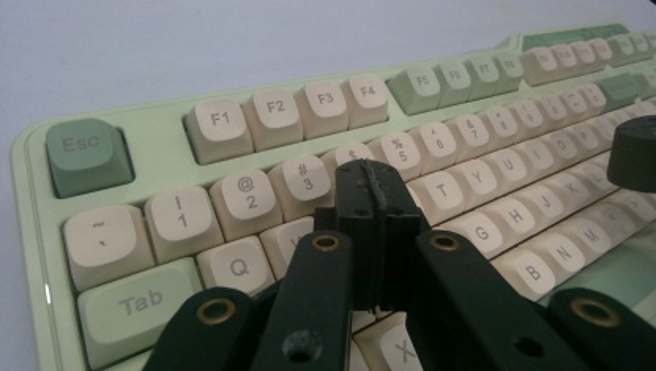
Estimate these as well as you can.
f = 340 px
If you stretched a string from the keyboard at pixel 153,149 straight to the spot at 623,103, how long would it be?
Close to 23.7 centimetres.

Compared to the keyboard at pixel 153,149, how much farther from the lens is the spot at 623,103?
The gap is 8.3 centimetres.

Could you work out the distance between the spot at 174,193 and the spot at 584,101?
19.5 centimetres

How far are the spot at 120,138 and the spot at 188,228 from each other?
They're about 3.8 centimetres apart.

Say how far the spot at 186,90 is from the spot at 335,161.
My estimate is 9.0 centimetres.

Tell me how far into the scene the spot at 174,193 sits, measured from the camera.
It's roughly 9.3 centimetres from the lens.

